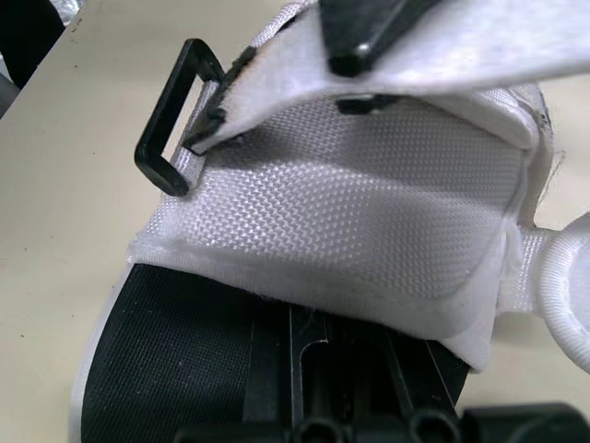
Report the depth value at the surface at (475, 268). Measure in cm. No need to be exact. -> The surface at (475, 268) sits about 7 centimetres away.
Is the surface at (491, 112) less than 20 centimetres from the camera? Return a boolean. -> true
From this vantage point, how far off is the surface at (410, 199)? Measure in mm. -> The camera is 70 millimetres from the surface at (410, 199).
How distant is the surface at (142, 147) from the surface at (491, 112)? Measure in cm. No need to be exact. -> 7 centimetres or so.
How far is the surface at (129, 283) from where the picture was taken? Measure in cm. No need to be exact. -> Depth: 8 centimetres.
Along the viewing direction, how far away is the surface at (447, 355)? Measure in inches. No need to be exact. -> Approximately 3 inches.
